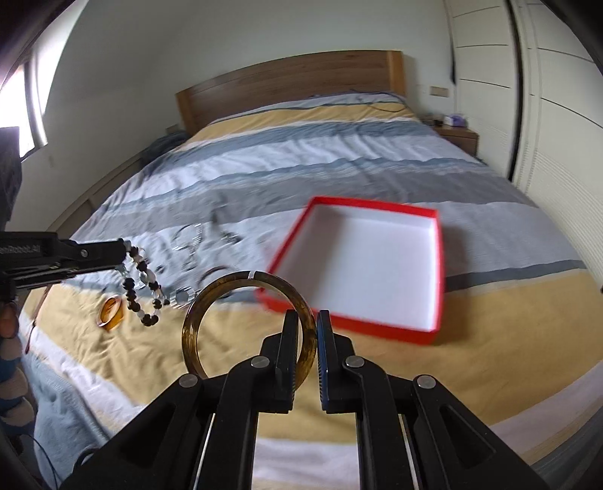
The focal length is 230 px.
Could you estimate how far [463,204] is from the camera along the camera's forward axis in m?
0.372

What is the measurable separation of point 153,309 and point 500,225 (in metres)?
0.612

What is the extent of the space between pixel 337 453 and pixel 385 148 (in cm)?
77.7

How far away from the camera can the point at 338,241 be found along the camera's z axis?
13.92 inches

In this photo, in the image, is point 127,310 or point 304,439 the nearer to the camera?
point 304,439

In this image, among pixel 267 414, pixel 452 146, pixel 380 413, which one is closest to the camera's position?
pixel 380 413

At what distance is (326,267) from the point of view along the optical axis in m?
0.322

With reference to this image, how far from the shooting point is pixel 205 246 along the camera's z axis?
408mm

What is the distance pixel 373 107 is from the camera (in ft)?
3.759

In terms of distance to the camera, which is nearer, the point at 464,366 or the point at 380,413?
the point at 380,413

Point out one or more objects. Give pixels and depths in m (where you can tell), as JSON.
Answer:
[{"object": "small wooden bedside table", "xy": [458, 137], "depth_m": 1.222}, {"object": "double bed", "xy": [339, 158], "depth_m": 0.616}, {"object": "wooden headboard", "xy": [290, 81], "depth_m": 1.370}, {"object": "window", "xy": [23, 109]}]

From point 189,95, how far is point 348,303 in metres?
2.109

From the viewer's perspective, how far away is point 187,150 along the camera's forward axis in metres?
1.218

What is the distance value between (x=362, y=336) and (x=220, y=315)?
0.183 metres

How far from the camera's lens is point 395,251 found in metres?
0.319

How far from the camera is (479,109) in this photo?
3.471 feet

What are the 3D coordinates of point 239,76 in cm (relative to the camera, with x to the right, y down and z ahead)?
(-52.6, -139.7, 134.3)

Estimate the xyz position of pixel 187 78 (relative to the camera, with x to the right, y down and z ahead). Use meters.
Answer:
(-1.006, -1.506, 1.324)
